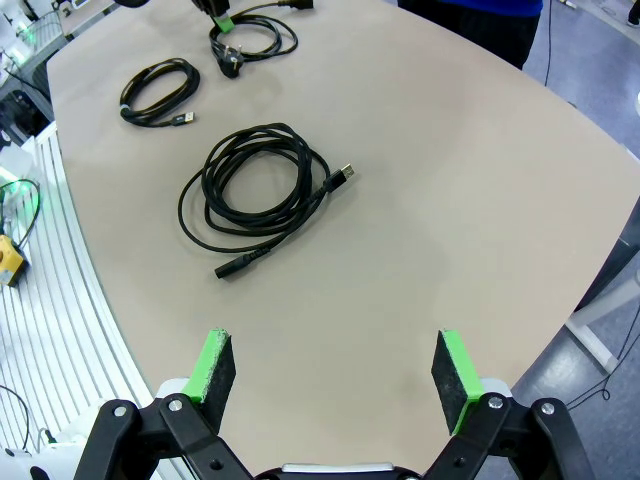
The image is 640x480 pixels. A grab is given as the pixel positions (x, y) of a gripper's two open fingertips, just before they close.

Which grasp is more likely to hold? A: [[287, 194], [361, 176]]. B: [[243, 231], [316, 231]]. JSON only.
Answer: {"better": "A", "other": "finger_hits_object"}

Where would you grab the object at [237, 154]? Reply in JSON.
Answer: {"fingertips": [[196, 225], [237, 201]]}

